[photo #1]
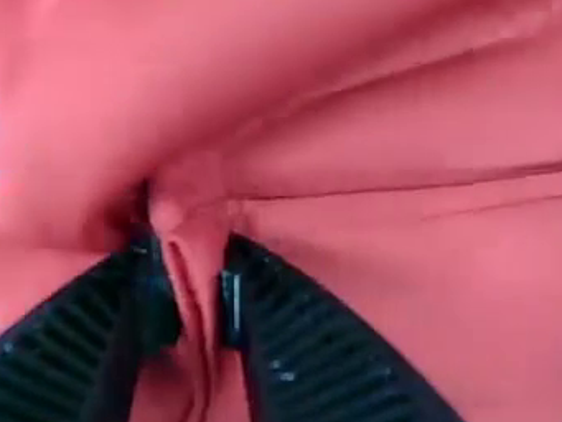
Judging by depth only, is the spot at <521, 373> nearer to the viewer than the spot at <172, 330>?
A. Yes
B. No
B
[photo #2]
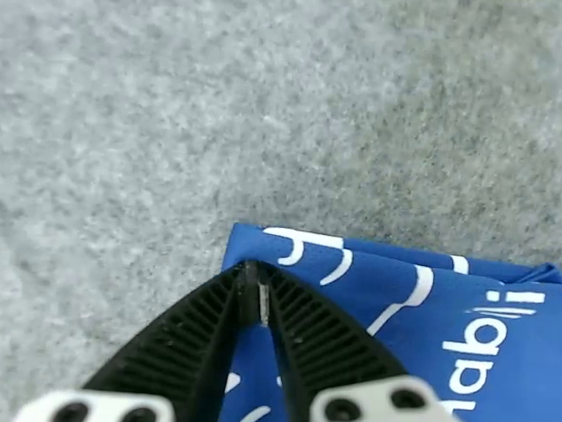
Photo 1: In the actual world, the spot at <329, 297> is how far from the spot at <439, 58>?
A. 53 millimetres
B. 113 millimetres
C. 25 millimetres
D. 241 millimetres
A
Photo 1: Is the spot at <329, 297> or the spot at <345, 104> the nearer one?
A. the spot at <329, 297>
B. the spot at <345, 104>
A
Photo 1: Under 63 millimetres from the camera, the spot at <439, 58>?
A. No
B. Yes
A
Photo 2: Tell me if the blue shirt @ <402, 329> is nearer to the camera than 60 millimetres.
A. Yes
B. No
B
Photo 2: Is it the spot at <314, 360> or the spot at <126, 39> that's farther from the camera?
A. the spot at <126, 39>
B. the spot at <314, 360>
A
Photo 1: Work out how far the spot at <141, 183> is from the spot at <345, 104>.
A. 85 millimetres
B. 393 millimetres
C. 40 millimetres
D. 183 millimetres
C
